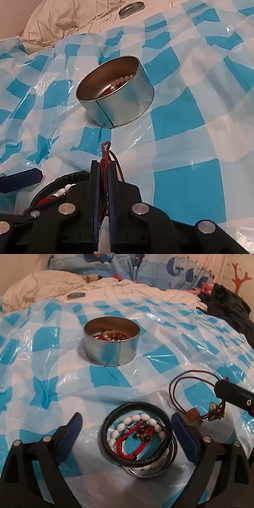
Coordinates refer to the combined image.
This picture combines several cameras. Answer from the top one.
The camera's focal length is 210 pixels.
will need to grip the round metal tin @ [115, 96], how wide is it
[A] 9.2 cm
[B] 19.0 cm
[A]
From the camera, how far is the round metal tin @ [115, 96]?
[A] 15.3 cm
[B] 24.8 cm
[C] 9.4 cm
[B]
